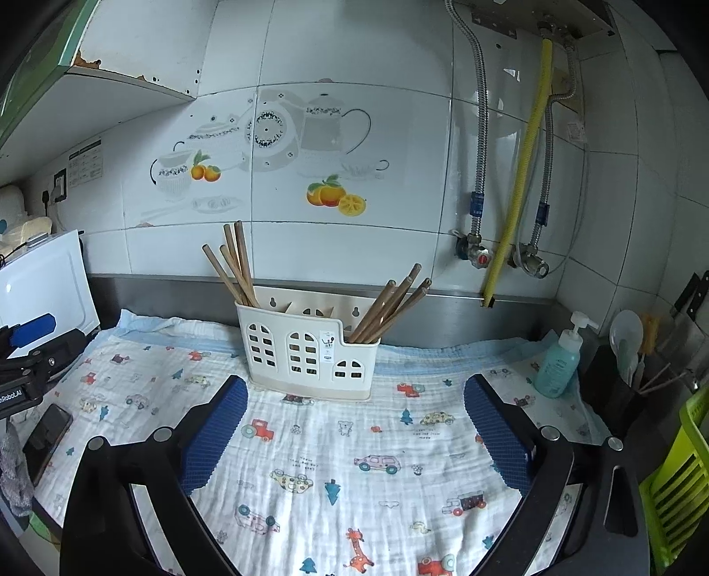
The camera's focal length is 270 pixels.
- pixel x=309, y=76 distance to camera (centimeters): 33.2
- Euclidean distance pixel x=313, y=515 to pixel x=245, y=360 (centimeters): 29.3
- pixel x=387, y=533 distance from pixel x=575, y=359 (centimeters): 40.2
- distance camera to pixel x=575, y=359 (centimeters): 34.8
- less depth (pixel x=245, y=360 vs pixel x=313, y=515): pixel x=313, y=515
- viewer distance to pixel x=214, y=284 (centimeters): 46.3
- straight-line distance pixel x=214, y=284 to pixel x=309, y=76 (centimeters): 41.0
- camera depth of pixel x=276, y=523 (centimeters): 20.2
